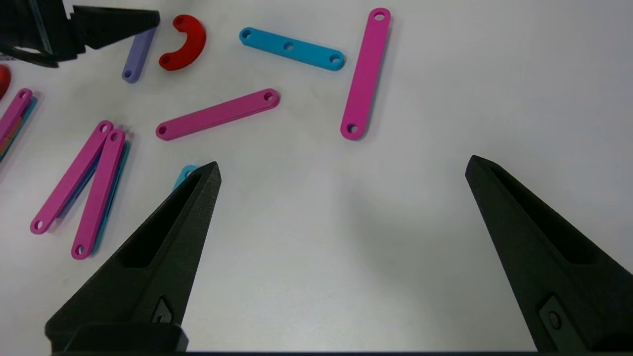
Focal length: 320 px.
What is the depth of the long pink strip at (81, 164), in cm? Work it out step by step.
Actual size ≈ 12.9 cm
Opposite edges: (35, 233), (110, 122)
Apparent size = √((110 - 35)² + (233 - 122)²) = 134 px
Depth = focal length · actual size / apparent size = 320 · 12.9 / 134 = 30.8 cm
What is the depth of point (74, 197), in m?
0.32
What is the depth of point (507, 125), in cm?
25.0
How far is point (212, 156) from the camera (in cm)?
30.2
